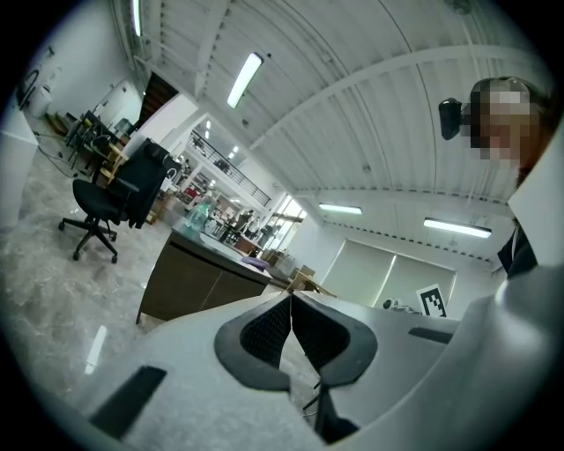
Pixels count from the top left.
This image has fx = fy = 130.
From the camera's point of view, which is nearer: the surface at (336, 290) or the green bottles at (202, 215)? The green bottles at (202, 215)
Range to the surface at (273, 246)? In feet, please. Roughly 17.0 feet
Which is more close to camera, the surface at (267, 138) or the surface at (351, 166)? The surface at (351, 166)
Tell me if the surface at (309, 131) is beyond 3 feet from the camera. True or false? True
Find out if the surface at (339, 141) is farther than 4.1 feet from the camera
True or false? True
